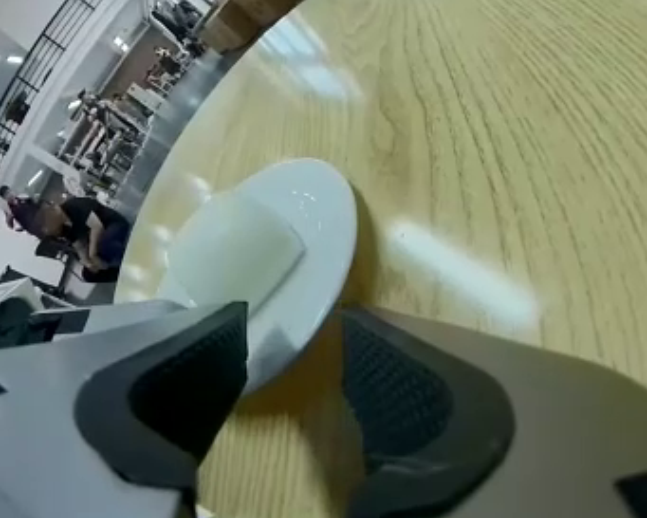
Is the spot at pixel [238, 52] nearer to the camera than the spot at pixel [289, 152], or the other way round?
the spot at pixel [289, 152]
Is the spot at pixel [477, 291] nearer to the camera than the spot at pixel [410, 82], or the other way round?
the spot at pixel [477, 291]
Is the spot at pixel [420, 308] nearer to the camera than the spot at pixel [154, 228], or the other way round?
the spot at pixel [420, 308]
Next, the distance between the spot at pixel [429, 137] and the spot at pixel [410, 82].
approximately 4.6 centimeters
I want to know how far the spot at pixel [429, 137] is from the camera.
approximately 12.4 centimeters
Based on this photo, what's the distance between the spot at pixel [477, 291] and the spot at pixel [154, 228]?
approximately 33.5 centimeters
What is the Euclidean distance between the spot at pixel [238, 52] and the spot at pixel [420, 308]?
approximately 314.9 centimeters
